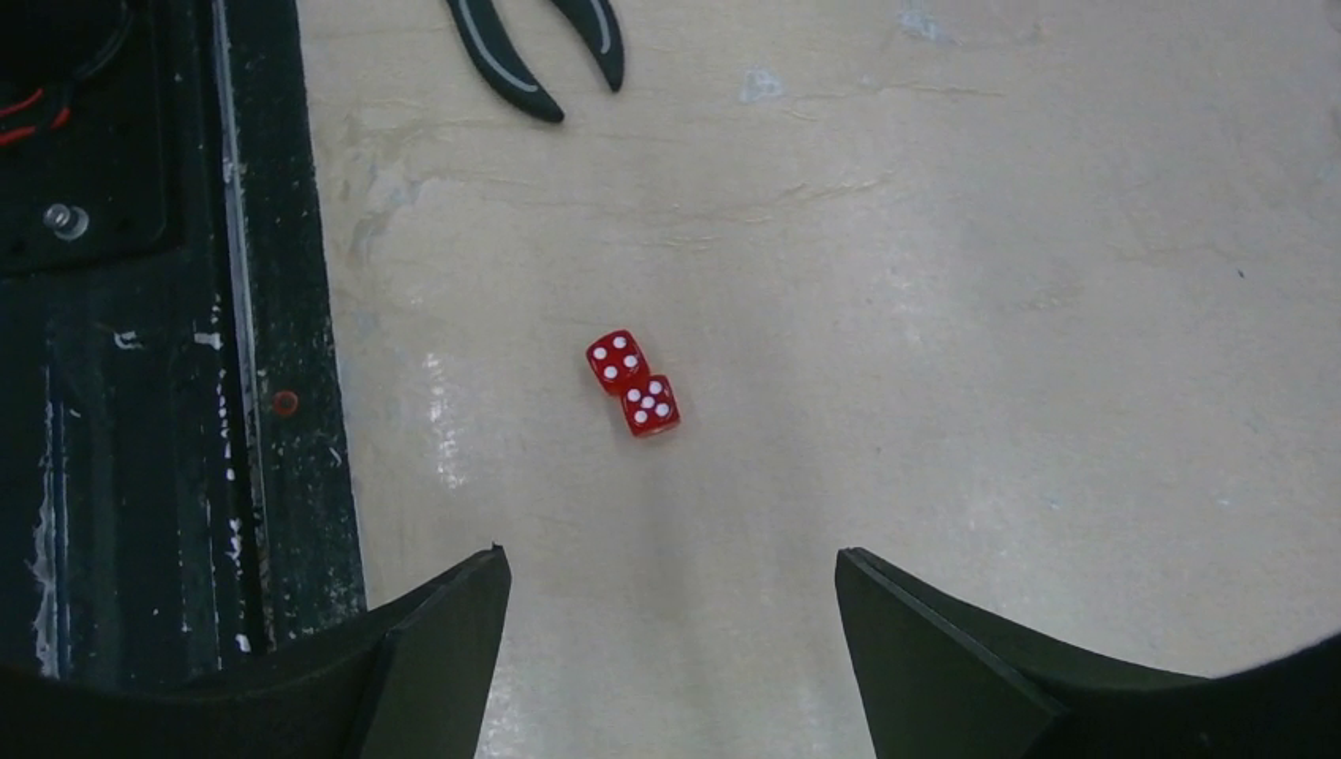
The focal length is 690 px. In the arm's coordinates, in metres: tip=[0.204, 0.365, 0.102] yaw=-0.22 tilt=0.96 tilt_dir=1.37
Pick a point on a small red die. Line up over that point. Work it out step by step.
Small red die: pixel (649, 399)
Spot straight below the gripper: (679, 554)
Gap right in the image ≈ -0.009 m
Gap up in the image ≈ 0.051 m
Image right, in the arm's axes = (cos(yaw), sin(yaw)) = (cos(-0.22), sin(-0.22)) = (0.976, -0.218)
Image up, in the arm's axes = (-sin(yaw), cos(yaw)) = (0.218, 0.976)
Move = gap right × image right + gap up × image up = -0.009 × (0.976, -0.218) + 0.051 × (0.218, 0.976) = (0.002, 0.052) m
New position = tip + move = (0.204, 0.365) + (0.002, 0.052) = (0.206, 0.417) m
Length of the move = √(0.002² + 0.052²) = 0.052 m
Lined up before moving (within 0.02 m)? 0.052 ≥ 0.02, so no
